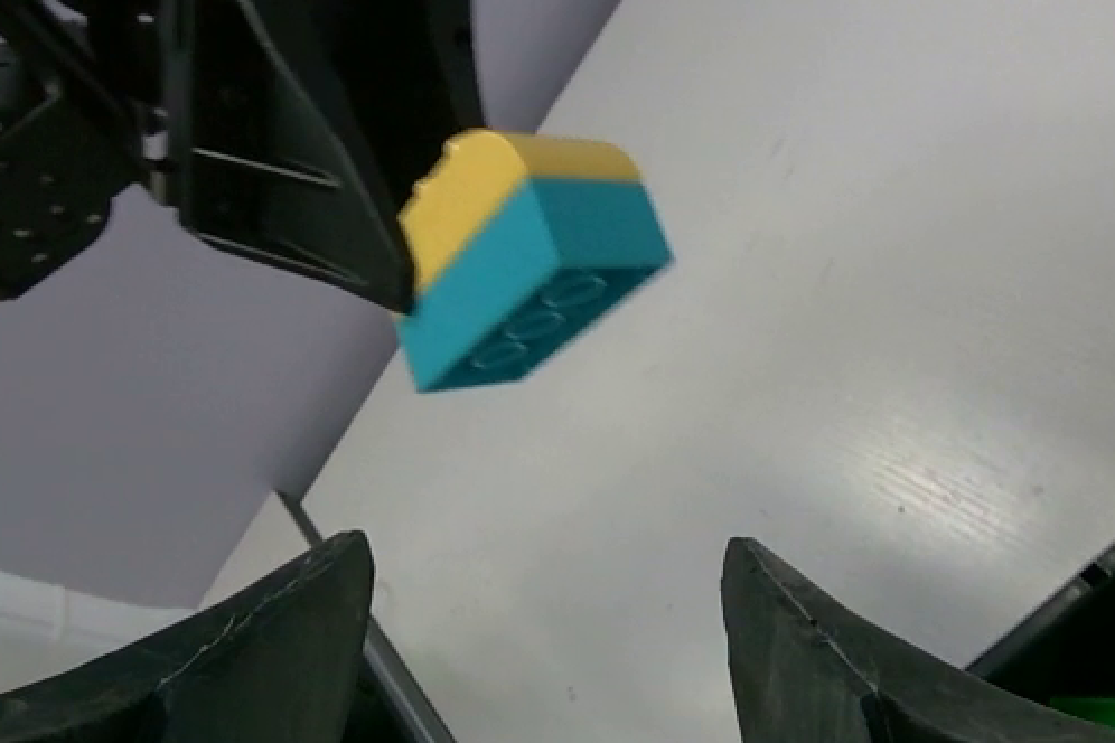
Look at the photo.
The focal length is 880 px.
[INFO] the blue brick near <569, 247> overall length: 6.9 cm
[INFO] straight-line distance the yellow brick near <484, 166> to the blue brick near <569, 247>: 2.7 cm
